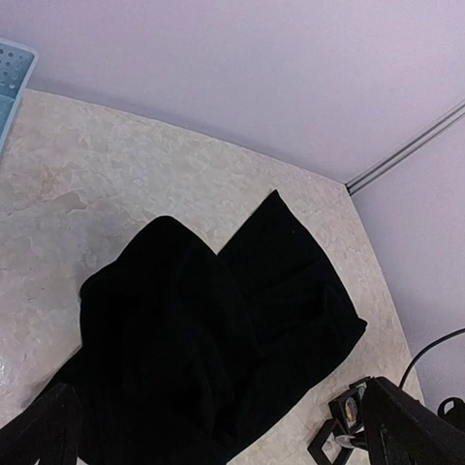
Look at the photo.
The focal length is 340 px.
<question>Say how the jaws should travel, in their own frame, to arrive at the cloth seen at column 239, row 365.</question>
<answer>3.0 centimetres right / 22.6 centimetres down / 22.4 centimetres forward</answer>
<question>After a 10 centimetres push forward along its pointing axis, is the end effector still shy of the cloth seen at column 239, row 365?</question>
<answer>yes</answer>
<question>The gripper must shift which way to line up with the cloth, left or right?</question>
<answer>right</answer>
